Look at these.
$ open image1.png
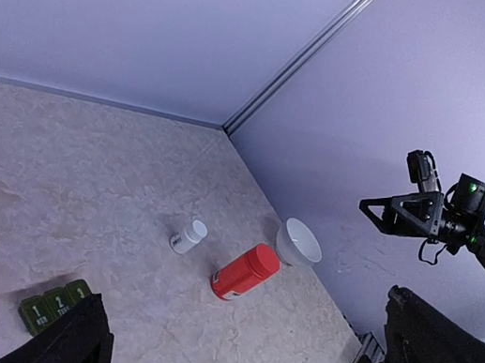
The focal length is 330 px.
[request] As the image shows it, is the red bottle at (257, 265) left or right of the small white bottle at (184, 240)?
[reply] right
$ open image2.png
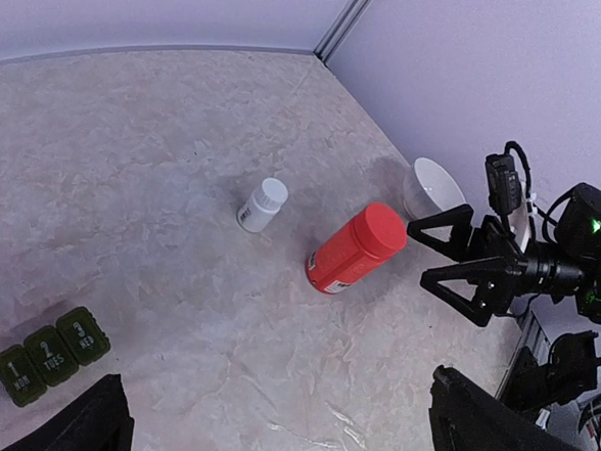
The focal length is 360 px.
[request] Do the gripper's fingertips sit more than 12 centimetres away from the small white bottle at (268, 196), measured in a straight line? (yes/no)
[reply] Yes.
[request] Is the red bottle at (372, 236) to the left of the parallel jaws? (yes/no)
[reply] No.
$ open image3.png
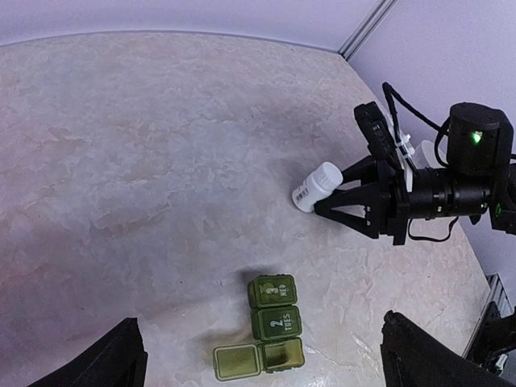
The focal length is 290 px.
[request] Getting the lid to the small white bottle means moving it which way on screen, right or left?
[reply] right
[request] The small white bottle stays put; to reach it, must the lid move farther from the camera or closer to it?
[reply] farther
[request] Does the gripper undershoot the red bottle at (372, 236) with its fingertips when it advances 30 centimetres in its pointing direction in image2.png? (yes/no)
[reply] No.
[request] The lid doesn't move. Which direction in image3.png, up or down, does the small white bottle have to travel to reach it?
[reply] down
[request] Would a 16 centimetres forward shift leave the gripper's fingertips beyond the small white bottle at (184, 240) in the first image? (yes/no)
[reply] No.
